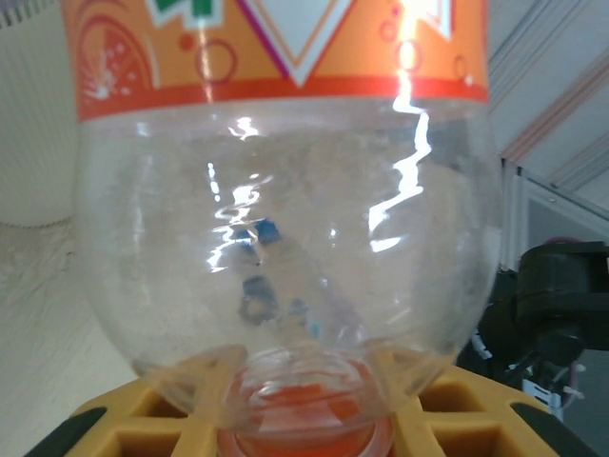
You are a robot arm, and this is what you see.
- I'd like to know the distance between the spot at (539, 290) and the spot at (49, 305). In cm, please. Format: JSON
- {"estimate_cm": 41}
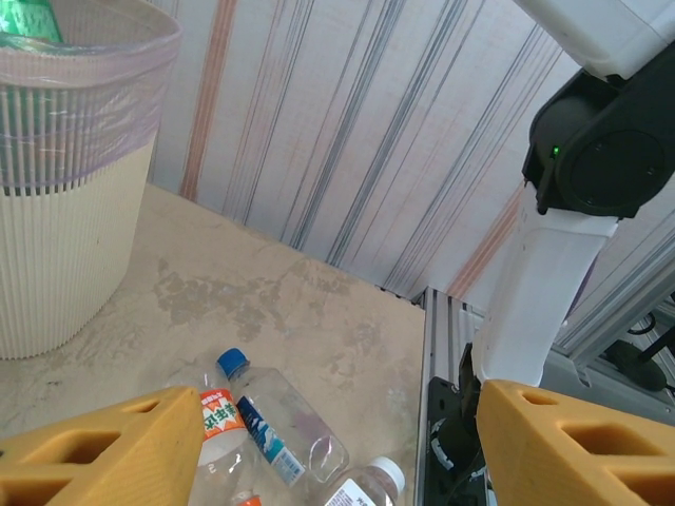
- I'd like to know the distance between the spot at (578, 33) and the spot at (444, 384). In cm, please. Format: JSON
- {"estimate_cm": 45}
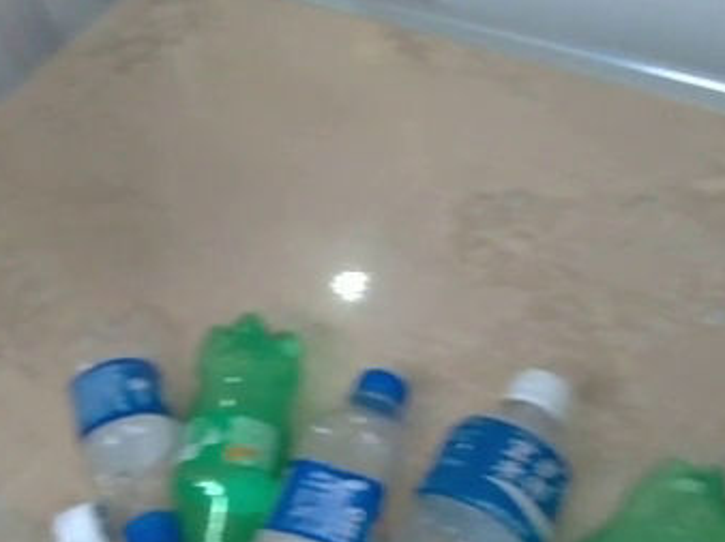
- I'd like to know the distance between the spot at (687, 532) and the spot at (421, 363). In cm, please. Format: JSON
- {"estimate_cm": 19}
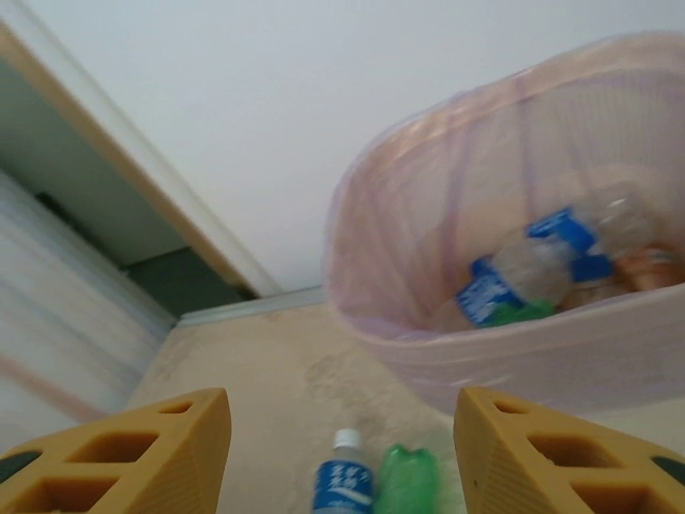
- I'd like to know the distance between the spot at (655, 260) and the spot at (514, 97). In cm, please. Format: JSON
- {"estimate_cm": 18}
